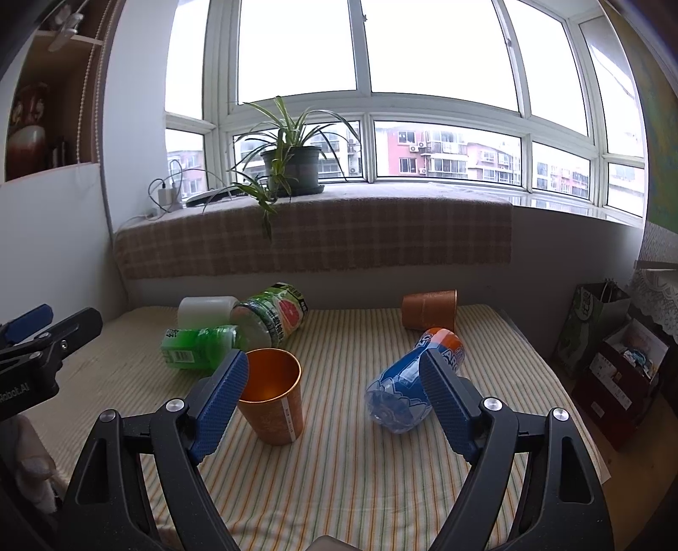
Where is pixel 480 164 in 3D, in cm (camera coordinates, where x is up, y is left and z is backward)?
(59.1, -73.5, -106.6)

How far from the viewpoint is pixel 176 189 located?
2.148 ft

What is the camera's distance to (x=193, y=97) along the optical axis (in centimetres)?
82.6

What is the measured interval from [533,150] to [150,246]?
1707mm

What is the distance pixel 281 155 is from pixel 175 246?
294mm

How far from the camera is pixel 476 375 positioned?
0.29 m

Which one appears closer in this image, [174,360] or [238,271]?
[174,360]

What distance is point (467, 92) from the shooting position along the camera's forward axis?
0.92m

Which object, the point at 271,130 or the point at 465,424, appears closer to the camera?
the point at 465,424

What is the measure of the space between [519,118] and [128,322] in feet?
5.78

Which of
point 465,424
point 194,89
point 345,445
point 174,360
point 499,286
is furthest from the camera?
point 194,89

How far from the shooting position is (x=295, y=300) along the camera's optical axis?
1.261 ft

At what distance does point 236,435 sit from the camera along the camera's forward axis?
0.755 feet

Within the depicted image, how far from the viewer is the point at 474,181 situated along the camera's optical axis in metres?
1.10

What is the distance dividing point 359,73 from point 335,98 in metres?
0.18

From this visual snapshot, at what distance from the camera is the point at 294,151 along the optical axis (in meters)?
0.52

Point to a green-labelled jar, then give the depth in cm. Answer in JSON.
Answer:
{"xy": [271, 313], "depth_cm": 33.3}

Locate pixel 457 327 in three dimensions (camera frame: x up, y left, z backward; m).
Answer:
(-0.074, -0.202, -0.389)

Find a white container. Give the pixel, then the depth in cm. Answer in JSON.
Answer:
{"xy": [206, 310], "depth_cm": 36.1}

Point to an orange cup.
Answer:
(273, 396)

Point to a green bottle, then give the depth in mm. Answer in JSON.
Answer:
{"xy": [197, 345], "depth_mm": 295}
